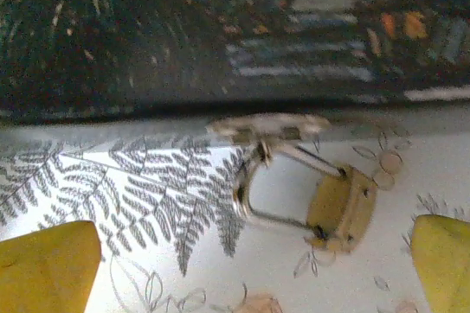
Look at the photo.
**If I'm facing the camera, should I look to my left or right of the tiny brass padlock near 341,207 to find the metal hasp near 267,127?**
Right.

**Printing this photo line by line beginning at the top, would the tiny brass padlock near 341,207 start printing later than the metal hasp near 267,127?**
Yes.

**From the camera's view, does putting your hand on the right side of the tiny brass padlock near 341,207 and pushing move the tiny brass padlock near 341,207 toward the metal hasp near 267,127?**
Yes.

